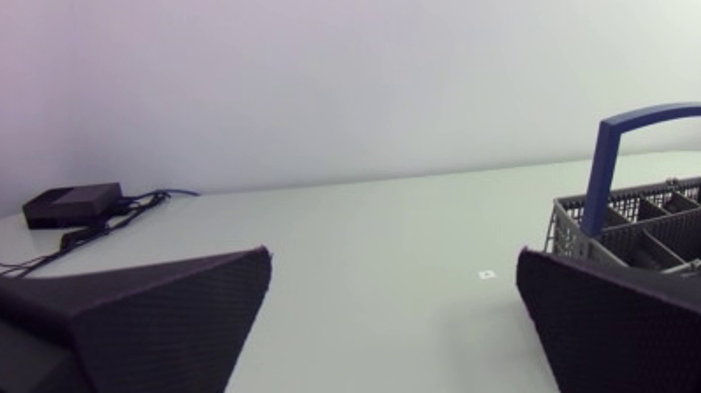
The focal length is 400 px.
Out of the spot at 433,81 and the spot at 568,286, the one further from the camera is the spot at 433,81.
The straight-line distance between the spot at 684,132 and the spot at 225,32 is 114 centimetres.
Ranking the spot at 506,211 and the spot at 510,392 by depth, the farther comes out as the spot at 506,211.
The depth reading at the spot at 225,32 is 71 centimetres.
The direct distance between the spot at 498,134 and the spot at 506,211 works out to 25 centimetres.
